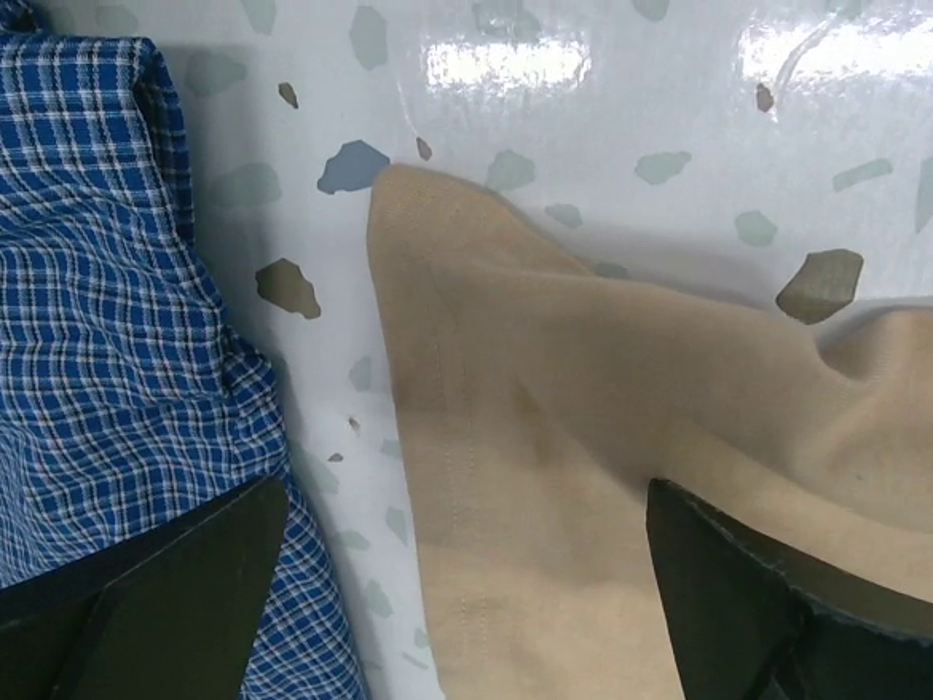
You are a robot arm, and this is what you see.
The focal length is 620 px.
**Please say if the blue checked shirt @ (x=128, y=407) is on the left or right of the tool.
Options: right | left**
left

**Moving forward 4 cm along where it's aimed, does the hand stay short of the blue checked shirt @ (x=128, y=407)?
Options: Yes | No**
No

